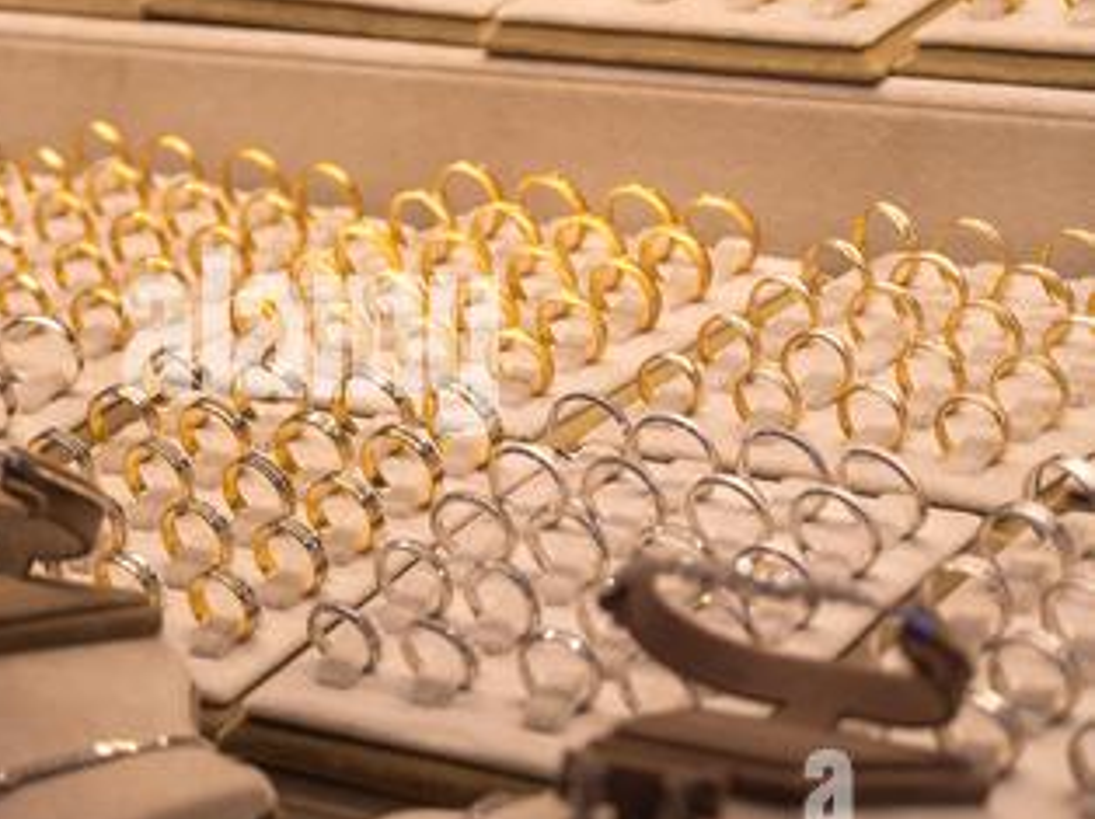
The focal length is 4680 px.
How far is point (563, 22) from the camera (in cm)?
117.5
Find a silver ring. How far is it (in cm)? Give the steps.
Position in the image: (1040, 653)
Endpoints: (999, 636), (1068, 712)
Size in the image = sqrt((1068 - 999)^2 + (712 - 636)^2) = 103 px
Real size ≈ 2.0 cm
Distance = focal length * real size / size in the image = 4680 * 2.0 / 103 = 90.9 cm
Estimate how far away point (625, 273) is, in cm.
112.4
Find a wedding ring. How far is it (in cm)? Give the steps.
Position in the image: (817, 514)
Endpoints: (793, 500), (880, 555)
Size in the image = sqrt((880 - 793)^2 + (555 - 500)^2) = 103 px
Real size ≈ 2.2 cm
Distance = focal length * real size / size in the image = 4680 * 2.2 / 103 = 100.0 cm
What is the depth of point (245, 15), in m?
1.242
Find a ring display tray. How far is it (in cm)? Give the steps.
Position in the image: (500, 698)
Endpoints: (242, 754), (967, 538)
Size in the image = sqrt((967 - 242)^2 + (754 - 538)^2) = 756 px
Real size ≈ 15.0 cm
Distance = focal length * real size / size in the image = 4680 * 15.0 / 756 = 92.9 cm
